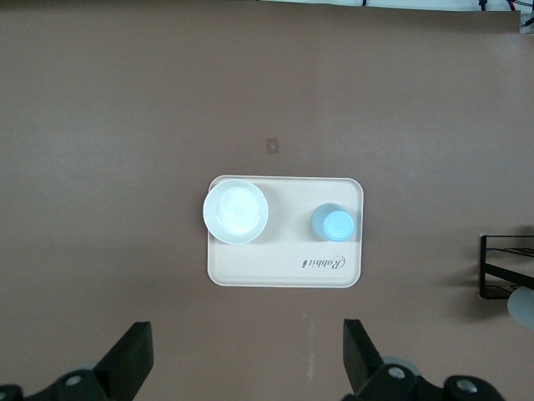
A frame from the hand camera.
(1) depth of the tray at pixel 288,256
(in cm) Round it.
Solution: 65 cm
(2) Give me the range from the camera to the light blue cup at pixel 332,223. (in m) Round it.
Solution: 0.55 m
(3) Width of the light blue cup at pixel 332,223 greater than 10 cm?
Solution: No
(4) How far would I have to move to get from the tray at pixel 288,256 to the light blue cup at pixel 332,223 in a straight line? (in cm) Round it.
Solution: 14 cm
